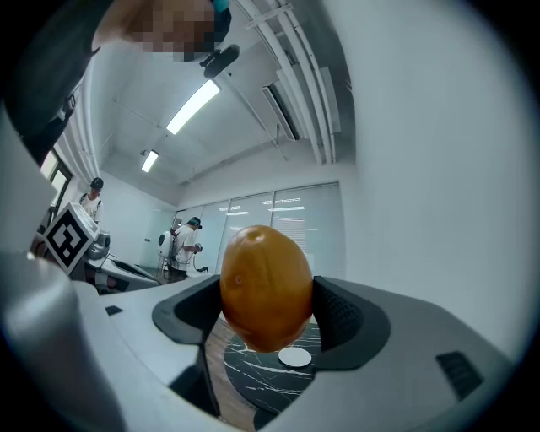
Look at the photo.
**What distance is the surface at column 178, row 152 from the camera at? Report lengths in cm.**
288.0

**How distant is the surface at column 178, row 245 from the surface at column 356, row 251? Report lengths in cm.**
245.3

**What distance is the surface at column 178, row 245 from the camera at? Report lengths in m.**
1.667

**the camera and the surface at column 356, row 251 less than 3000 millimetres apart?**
yes

